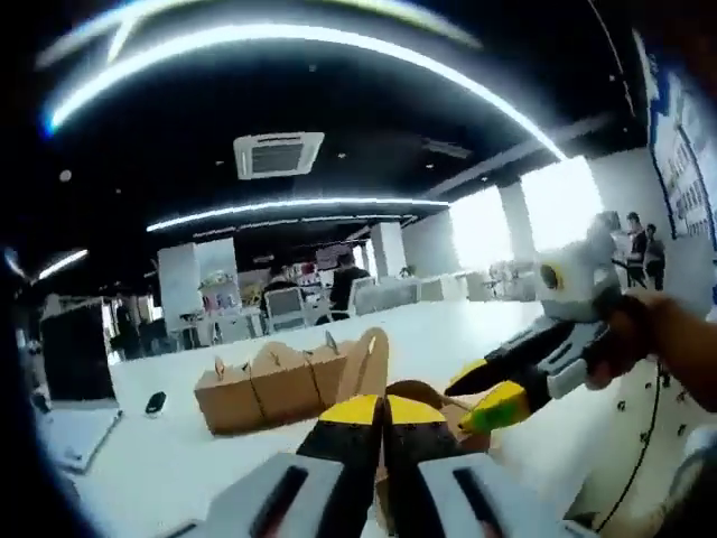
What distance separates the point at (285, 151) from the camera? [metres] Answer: About 2.1 m.
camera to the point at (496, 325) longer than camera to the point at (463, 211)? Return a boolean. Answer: False
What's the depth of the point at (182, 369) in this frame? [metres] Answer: About 0.6 m.
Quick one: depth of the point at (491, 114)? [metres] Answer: About 2.1 m.
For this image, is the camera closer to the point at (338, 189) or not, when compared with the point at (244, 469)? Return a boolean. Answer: False
